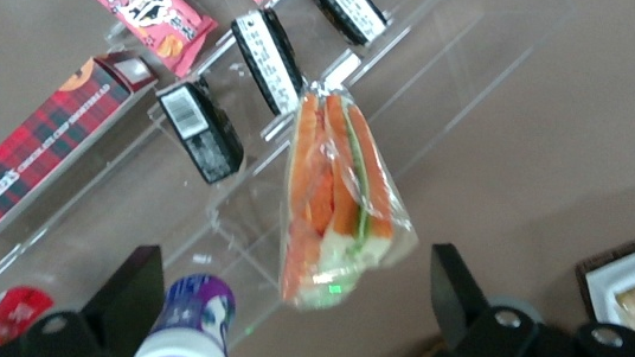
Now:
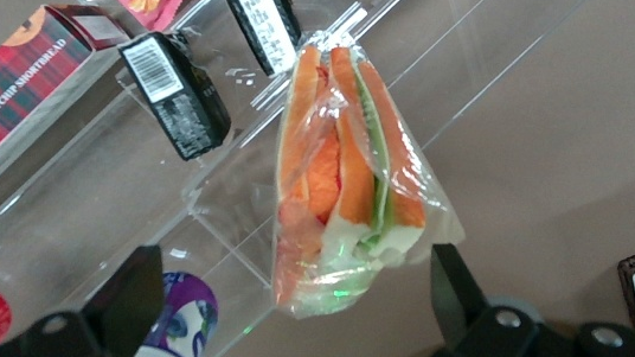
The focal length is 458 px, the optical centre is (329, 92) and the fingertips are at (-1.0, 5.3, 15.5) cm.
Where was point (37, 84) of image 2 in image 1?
[85, 121]
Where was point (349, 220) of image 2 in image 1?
[339, 234]
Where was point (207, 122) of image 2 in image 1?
[227, 153]
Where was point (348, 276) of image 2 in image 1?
[340, 277]
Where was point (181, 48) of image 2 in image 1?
[205, 92]
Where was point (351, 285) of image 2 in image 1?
[342, 283]
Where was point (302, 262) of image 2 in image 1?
[305, 266]
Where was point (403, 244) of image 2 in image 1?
[377, 251]
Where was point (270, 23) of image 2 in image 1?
[278, 74]
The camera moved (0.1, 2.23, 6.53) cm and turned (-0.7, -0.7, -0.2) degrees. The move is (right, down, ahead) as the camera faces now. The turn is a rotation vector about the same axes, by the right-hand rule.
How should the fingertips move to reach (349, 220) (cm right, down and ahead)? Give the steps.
Match in image 1: (339, 234)
Lens distortion: small
With the camera's turn undone = (339, 234) rotated by (0.7, 0.7, 0.2) degrees = (344, 228)
Disparity in y = 228 - 220 = 8 px, too small to triangulate
Depth by eye ≈ 15.1 cm
Right of the camera = (x - centre x) * depth / focal length = (349 - 329) * 15.1 / 458 = 0.7 cm
Down from the camera = (y - centre y) * depth / focal length = (220 - 92) * 15.1 / 458 = 4.2 cm
From the fingertips = (right, down, depth) - fingertips = (0.7, 4.2, 15.1) - (-1.0, 5.3, 15.5) = (1.7, -1.1, -0.4) cm
Between the fingers? maybe
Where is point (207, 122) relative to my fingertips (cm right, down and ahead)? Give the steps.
Match in image 1: (227, 153)
Lens distortion: small
With the camera's turn undone = (227, 153) rotated by (0.7, 0.7, 0.2) degrees = (233, 147)
Disparity in x = 233 - 207 = 26 px
Pixels from centre = 233 - 329 = -96 px
Depth = (focal length * move right - pixels from centre * move ahead) / disparity = (458 * 0.1 - (-96) * 6.53) / 26 = (45.8 - (-626.88)) / 26 = 672.68 / 26 = 25.9 cm
Right of the camera = (x - centre x) * depth / focal length = (207 - 329) * 25.9 / 458 = -6.9 cm
Down from the camera = (y - centre y) * depth / focal length = (122 - 92) * 25.9 / 458 = 1.7 cm
From the fingertips = (right, down, depth) - fingertips = (-6.9, 1.7, 25.9) - (-1.0, 5.3, 15.5) = (-5.9, -3.6, 10.4) cm
Between the fingers? no
